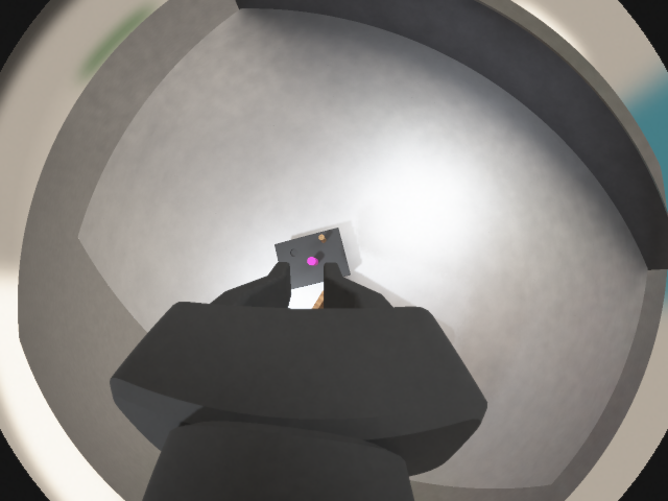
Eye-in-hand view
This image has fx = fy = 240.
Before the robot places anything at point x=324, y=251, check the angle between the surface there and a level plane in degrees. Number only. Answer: 0
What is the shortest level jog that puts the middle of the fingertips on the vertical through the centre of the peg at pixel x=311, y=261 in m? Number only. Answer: 0.024
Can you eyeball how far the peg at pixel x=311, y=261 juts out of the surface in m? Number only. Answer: 0.030
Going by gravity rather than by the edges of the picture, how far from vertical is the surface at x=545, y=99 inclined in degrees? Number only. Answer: 0
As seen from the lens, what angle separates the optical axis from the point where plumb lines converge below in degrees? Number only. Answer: 6
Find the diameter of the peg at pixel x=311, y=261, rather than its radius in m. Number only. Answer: 0.010
